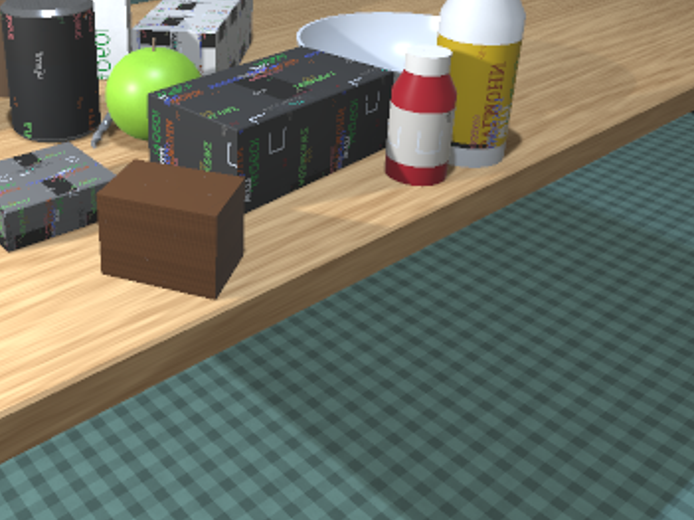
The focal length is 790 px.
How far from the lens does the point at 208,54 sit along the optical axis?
660 millimetres

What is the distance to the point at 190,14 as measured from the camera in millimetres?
695

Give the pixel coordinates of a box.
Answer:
[202,24]

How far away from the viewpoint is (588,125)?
703mm

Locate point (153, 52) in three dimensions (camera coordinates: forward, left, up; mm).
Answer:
(582, 146, 158)

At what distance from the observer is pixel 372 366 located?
1.84 meters

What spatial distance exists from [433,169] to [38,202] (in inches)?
10.82

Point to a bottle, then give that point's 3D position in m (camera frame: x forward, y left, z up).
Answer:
(483,52), at (0.569, -0.094, 0.145)

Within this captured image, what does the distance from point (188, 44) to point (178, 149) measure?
6.49 inches

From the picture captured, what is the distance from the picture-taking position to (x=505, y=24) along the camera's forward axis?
56.1cm

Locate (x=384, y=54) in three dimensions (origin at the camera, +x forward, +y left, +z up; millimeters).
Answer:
(780, -38, 201)

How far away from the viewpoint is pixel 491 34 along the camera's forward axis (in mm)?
562

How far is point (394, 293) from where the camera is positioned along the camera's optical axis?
6.841ft

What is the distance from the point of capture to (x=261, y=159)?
518 mm

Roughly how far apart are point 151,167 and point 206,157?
6.5 centimetres

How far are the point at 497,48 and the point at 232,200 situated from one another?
240mm
